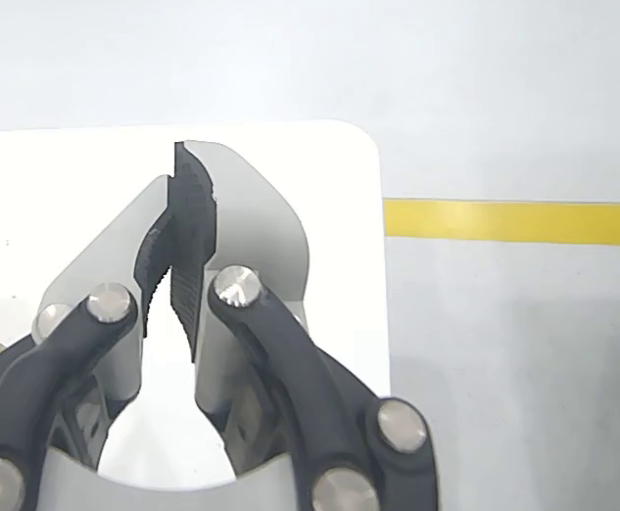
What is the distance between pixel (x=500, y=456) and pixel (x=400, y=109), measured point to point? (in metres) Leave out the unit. 0.728
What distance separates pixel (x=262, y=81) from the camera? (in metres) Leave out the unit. 1.226
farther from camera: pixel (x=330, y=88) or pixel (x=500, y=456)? pixel (x=330, y=88)
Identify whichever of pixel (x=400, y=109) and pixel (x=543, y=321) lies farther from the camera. pixel (x=400, y=109)
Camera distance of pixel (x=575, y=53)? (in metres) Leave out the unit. 1.227
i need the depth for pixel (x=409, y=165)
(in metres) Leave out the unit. 1.096
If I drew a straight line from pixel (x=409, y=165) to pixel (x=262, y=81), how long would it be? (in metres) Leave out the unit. 0.445
